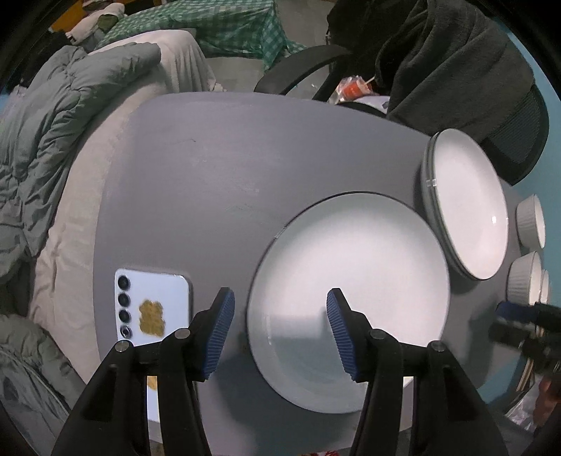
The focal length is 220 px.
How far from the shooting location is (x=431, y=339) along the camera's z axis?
0.454 ft

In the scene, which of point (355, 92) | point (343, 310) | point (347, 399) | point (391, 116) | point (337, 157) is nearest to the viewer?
point (343, 310)

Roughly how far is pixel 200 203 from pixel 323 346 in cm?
14.6

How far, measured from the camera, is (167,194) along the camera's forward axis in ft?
0.504

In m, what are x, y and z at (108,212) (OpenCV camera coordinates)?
(-0.149, -0.022, 0.144)

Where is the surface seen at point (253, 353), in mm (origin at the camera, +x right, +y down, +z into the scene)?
(-16, 72, 119)

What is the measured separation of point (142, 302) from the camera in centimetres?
13.8

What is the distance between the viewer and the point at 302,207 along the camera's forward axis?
166 millimetres

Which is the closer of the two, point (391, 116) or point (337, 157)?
point (337, 157)

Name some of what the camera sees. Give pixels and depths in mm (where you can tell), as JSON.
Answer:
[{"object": "white phone", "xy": [151, 305], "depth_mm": 138}, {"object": "grey quilt", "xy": [52, 140]}, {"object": "grey table", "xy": [210, 168], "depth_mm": 160}, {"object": "draped garment", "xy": [455, 63]}]

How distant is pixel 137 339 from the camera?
0.436 ft

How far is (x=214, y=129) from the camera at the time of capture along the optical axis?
164 millimetres

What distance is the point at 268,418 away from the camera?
0.143m

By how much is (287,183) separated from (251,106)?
85 mm

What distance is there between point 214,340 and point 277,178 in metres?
0.128

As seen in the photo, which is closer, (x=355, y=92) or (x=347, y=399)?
(x=347, y=399)

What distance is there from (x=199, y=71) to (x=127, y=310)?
0.939 m

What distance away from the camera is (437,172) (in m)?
0.174
